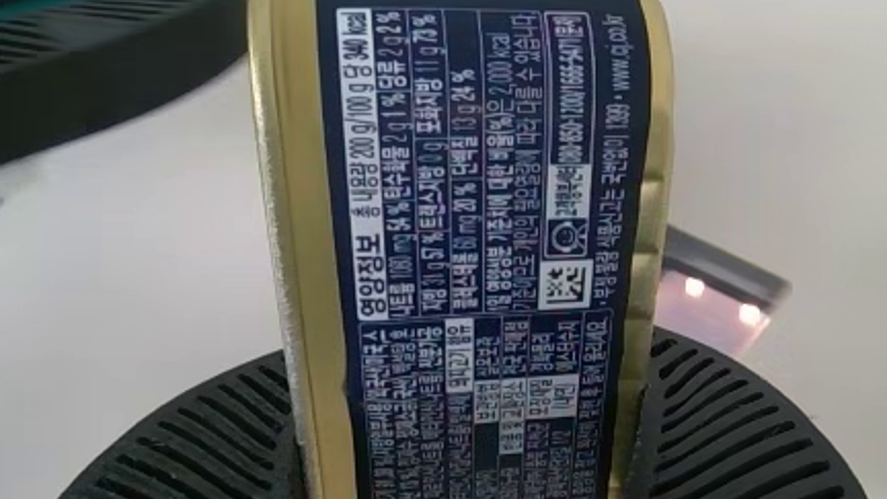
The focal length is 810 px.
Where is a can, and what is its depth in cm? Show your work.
Location: (463, 120)
Edges: (276, 267), (661, 243)
Apparent size = sqrt((661 - 276)**2 + (267 - 243)**2) = 386 px
Physical size ~ 4.4 cm
Depth = focal length * physical size / apparent size = 810 * 4.4 / 386 = 9.2 cm
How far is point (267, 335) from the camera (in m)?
0.360
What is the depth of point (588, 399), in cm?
10.2
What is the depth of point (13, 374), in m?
0.403
